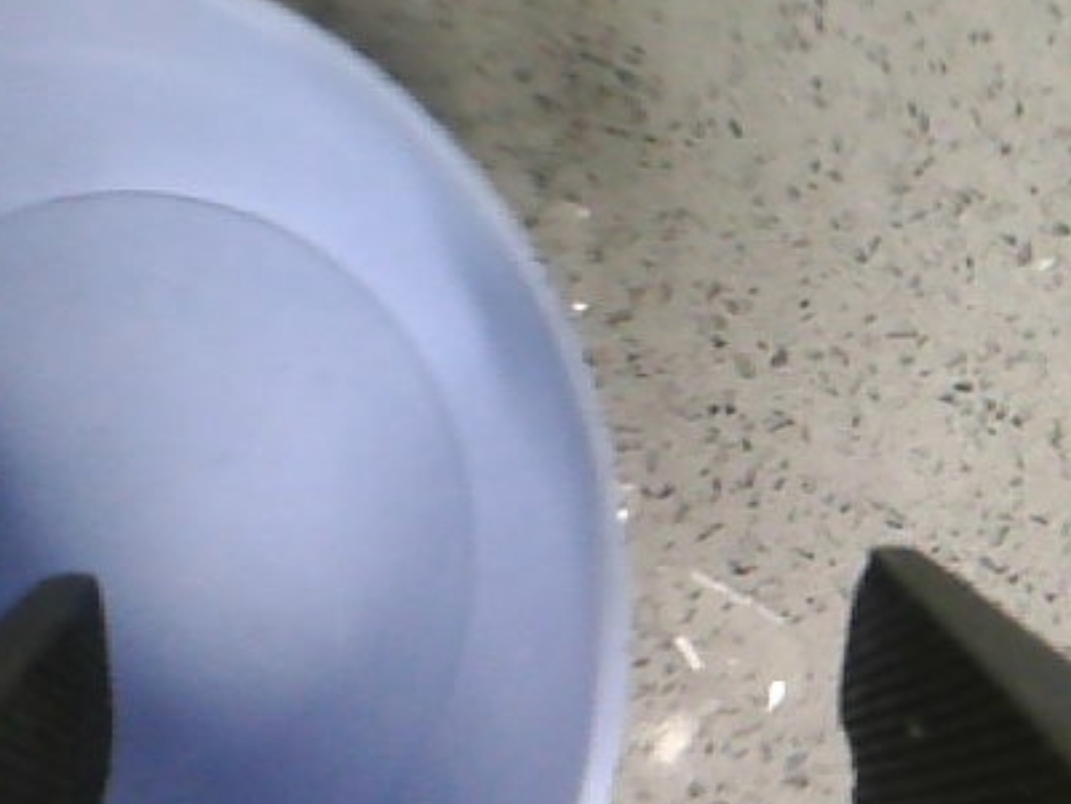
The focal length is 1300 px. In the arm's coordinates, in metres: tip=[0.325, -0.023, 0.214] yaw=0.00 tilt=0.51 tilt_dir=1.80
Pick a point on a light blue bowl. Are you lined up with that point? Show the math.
Light blue bowl: at (38, 257)
Going straight down, the gripper lands at: (534, 611)
Error right in the picture ≈ -0.078 m
Error up in the picture ≈ 0.052 m
Picture right, in the arm's axes = (cos(yaw), sin(yaw)) = (cos(0.00), sin(0.00)) = (1.000, 0.000)
Picture up, in the arm's axes = (-sin(yaw), cos(yaw)) = (0.000, 1.000)
Move = error right × picture right + error up × picture up = -0.078 × (1.000, 0.000) + 0.052 × (0.000, 1.000) = (-0.078, 0.052) m
Target = tip + move = (0.325, -0.023) + (-0.078, 0.052) = (0.247, 0.029) m
Distance to move = √((-0.078)² + 0.052²) = 0.094 m
Lined up (within 0.02 m)? 0.094 ≥ 0.02, so no
